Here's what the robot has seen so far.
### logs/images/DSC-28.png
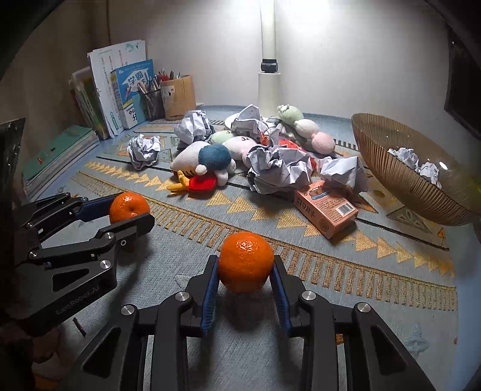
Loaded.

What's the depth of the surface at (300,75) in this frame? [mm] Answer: approx. 315 millimeters
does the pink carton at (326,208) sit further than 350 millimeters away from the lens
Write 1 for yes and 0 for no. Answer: 0
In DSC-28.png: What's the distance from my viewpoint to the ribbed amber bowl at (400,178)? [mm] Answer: approx. 138 millimeters
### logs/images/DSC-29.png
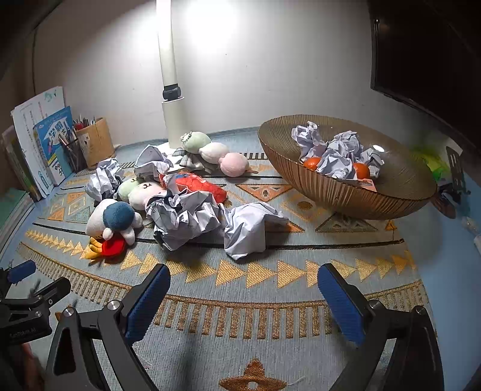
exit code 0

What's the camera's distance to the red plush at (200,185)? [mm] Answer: approx. 210 millimeters
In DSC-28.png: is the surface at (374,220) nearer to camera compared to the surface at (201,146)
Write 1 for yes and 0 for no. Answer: 1
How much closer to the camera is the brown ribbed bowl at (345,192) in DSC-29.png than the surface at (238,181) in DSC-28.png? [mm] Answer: 90 millimeters
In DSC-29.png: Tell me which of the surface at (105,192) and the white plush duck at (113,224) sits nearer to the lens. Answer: the white plush duck at (113,224)
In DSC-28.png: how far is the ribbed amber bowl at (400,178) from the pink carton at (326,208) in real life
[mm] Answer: approx. 94 millimeters
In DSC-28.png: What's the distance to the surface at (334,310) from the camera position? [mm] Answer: approx. 68 millimeters
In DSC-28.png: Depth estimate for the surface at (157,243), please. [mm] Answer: approx. 165 millimeters
